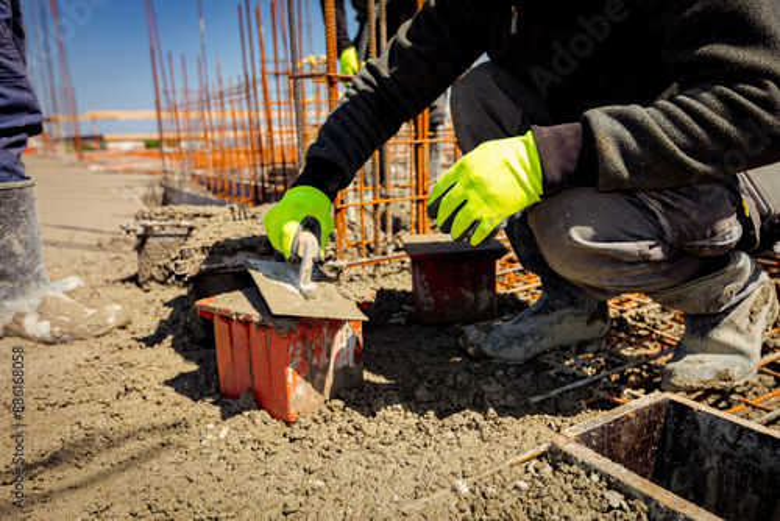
Which one is closer up, the green work glove at [487, 189] or the work boot at [543, 315]?
=> The green work glove.
What's nearer the camera in this picture, point [13, 130] or the trowel handle at [306, 256]?
=> The trowel handle at [306, 256].
Depth reading at the gray work trouser at [592, 216]? Roughly is fine.
=> 93 cm.
What distance is there between the green work glove at [487, 189] and the work boot at [543, 315]? Roughly is fine.
=> 38 cm.
